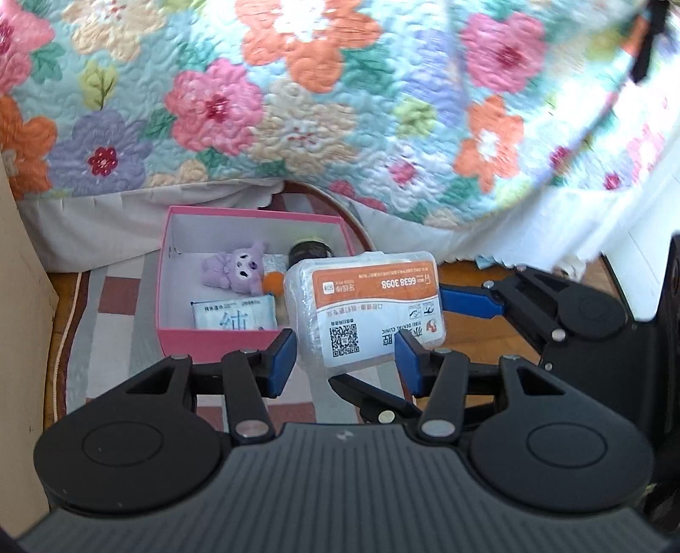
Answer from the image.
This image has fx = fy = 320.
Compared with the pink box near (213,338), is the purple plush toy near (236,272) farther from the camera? Yes.
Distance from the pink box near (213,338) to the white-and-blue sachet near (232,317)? ~3.0 inches.
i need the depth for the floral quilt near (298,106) ~14.4 inches.
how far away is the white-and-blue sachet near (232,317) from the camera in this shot ~16.4 inches.
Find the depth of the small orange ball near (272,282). ~18.1 inches.
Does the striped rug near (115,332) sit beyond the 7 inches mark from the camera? Yes.
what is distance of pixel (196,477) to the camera ~1.7 inches.
